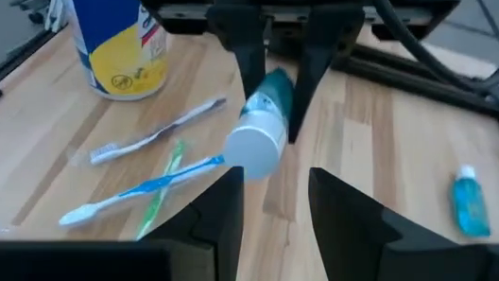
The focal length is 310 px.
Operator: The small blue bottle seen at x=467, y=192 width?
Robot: About 3.7 cm.
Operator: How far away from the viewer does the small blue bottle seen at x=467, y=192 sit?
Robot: The small blue bottle seen at x=467, y=192 sits about 38.6 cm away.
